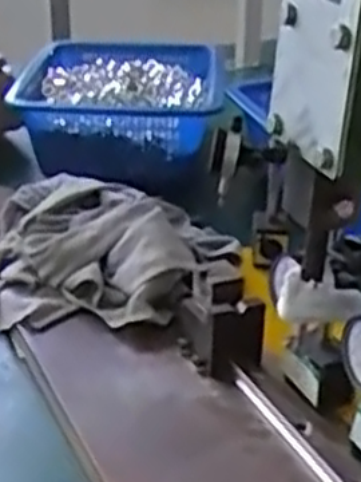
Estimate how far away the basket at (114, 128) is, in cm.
106.9
